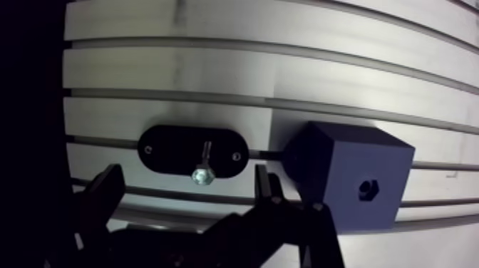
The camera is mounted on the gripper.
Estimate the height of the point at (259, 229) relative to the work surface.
It's 0.153 m up.
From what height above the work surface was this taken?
The camera is at 0.244 m.
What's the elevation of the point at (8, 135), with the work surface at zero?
It's 0.071 m up.
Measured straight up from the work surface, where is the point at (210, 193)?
It's 0.000 m up.
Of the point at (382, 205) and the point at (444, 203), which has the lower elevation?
The point at (444, 203) is lower.
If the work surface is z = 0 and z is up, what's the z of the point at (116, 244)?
Its height is 0.165 m.
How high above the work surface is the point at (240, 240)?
It's 0.162 m up.
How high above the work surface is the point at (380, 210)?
Its height is 0.070 m.
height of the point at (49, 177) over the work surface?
It's 0.029 m up.
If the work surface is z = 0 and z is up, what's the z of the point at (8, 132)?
Its height is 0.070 m.
